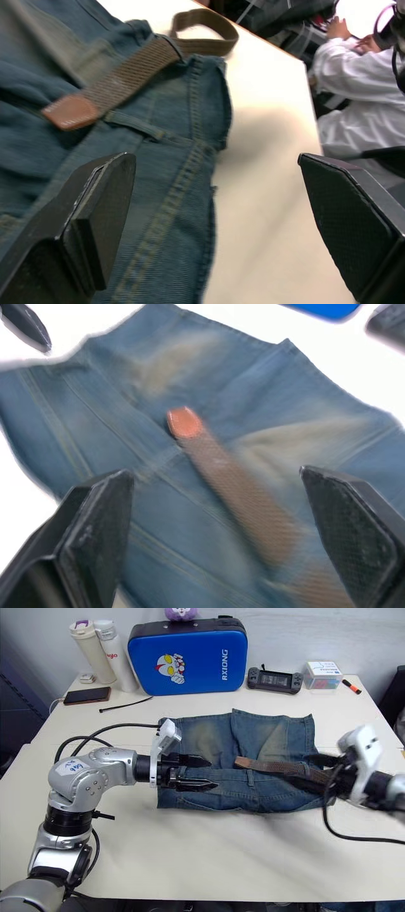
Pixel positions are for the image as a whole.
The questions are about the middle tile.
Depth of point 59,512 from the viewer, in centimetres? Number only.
6.3
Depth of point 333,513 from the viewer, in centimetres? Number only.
7.9
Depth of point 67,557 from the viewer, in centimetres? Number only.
5.6
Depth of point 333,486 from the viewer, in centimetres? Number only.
7.8
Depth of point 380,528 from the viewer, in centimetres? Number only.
5.9
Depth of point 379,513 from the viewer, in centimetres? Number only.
6.2
